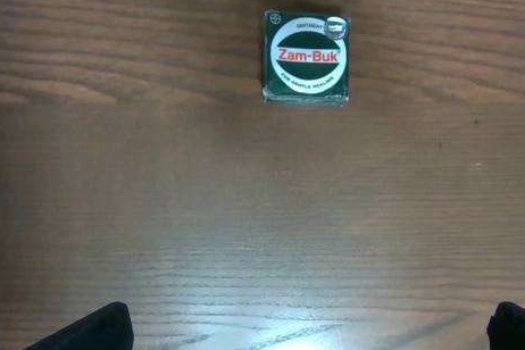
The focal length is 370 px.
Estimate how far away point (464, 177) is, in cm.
31.3
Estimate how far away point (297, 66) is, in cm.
26.9
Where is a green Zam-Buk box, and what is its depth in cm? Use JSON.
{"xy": [307, 38], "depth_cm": 26.9}
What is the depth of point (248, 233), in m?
0.292
